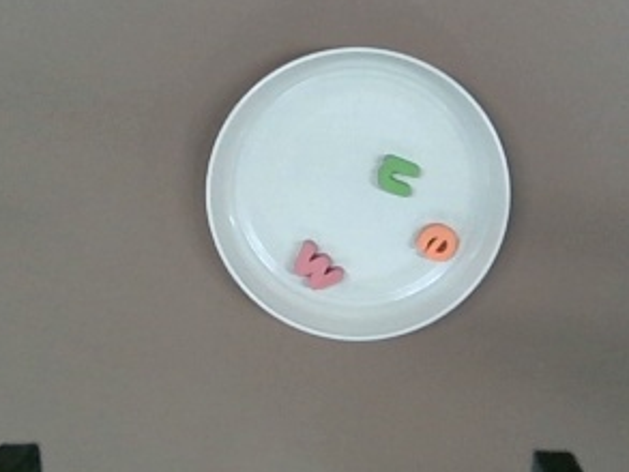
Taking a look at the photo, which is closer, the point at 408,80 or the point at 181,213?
the point at 408,80

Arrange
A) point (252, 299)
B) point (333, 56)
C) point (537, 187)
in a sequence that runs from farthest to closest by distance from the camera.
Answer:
point (252, 299), point (537, 187), point (333, 56)

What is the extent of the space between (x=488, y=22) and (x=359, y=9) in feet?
0.28

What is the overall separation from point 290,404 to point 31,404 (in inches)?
7.56

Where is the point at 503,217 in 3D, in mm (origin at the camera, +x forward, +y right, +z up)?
(542, 124, 12)

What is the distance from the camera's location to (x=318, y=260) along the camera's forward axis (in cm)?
57.5

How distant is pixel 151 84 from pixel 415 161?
0.18 meters

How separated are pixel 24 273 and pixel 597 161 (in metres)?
0.41

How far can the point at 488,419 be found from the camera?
61.0 cm

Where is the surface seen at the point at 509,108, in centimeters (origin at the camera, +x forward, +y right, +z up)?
(54.1, 13.0, 8.5)

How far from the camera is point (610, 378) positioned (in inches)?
23.40

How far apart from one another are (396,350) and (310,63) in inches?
8.46

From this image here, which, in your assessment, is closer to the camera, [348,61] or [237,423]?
[348,61]

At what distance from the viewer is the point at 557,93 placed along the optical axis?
1.759 ft

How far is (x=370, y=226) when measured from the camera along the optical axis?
22.33 inches

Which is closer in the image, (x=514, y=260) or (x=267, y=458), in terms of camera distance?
(x=514, y=260)

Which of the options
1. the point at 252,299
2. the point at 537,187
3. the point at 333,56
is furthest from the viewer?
the point at 252,299

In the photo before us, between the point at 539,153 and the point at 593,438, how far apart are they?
0.22m

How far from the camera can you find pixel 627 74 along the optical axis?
0.53 m

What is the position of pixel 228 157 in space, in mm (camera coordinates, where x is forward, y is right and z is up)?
(546, -56, 52)

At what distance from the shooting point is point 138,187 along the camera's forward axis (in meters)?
0.57

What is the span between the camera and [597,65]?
1.736 feet

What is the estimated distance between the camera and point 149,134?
56.3 cm
